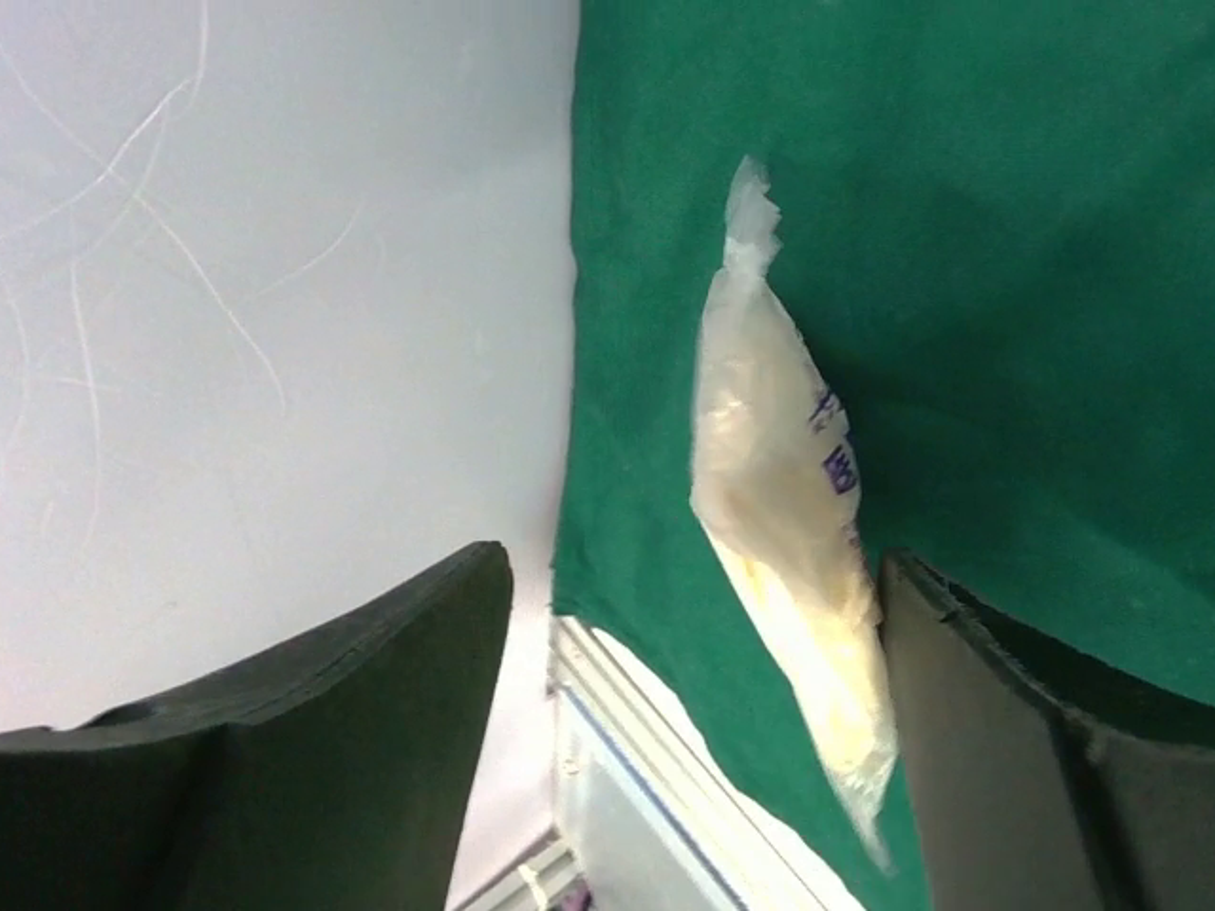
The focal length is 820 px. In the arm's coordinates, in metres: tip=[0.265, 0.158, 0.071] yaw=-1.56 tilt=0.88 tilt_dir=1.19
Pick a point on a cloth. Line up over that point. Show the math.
Cloth: at (1151, 274)
Spot straight below the gripper: (896, 446)
Offset right in the picture ≈ 0.043 m
Offset up in the picture ≈ 0.053 m
Picture right, in the arm's axes = (cos(yaw), sin(yaw)) = (cos(-1.56), sin(-1.56)) = (0.011, -1.000)
Picture up, in the arm's axes = (-sin(yaw), cos(yaw)) = (1.000, 0.011)
Move = offset right * picture right + offset up * picture up = 0.043 * (0.011, -1.000) + 0.053 * (1.000, 0.011) = (0.053, -0.042) m
Target = tip + move = (0.265, 0.158) + (0.053, -0.042) = (0.318, 0.116) m
Distance to move = sqrt(0.053^2 + (-0.042)^2) = 0.068 m
Lined up already (within 0.02 m)? 0.068 >= 0.02, so no
